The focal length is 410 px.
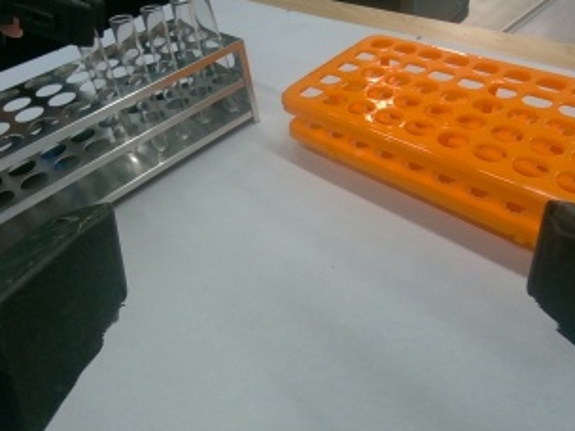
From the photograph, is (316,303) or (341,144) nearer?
(316,303)

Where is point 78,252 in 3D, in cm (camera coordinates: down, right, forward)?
(0.6, -3.6, 7.1)

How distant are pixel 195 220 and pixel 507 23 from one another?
2254 mm

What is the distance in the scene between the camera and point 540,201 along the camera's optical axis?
0.673 ft

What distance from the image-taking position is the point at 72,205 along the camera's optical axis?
293 mm

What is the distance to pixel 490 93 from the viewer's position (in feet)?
0.89

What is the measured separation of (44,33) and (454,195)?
0.26 metres

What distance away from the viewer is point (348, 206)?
0.924 feet

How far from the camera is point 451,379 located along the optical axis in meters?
0.19

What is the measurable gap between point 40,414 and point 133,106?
10.80 inches

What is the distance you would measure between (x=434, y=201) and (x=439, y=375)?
4.32 inches

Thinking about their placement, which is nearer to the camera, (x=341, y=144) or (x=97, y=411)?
(x=97, y=411)

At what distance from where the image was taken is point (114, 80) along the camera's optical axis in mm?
294

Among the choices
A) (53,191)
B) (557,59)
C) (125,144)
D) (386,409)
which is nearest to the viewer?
(386,409)

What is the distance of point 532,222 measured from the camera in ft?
0.73

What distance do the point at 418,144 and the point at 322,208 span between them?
0.08m

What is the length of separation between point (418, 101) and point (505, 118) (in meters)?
0.06

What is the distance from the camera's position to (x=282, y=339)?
0.22m

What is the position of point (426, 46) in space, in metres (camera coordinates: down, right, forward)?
(-0.137, 0.112, 0.330)

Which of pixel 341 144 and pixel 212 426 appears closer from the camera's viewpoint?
pixel 212 426

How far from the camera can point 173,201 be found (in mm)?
308

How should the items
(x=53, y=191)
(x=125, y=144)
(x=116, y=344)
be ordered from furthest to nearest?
(x=125, y=144) → (x=53, y=191) → (x=116, y=344)

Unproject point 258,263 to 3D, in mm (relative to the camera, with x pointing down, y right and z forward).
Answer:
(30, -18, 256)
